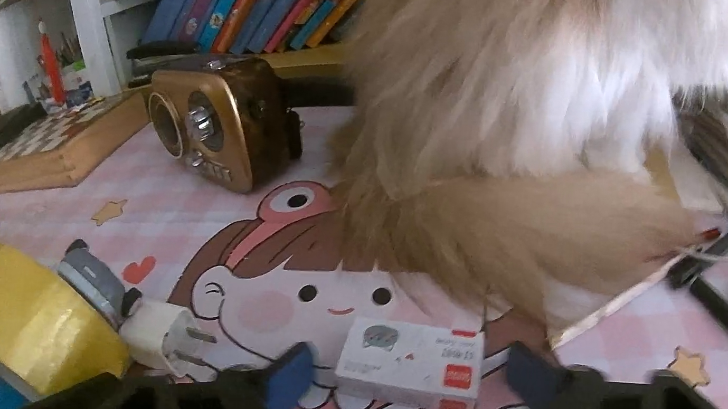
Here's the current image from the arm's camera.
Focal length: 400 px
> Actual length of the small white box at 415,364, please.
0.05 metres
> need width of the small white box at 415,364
0.03 metres
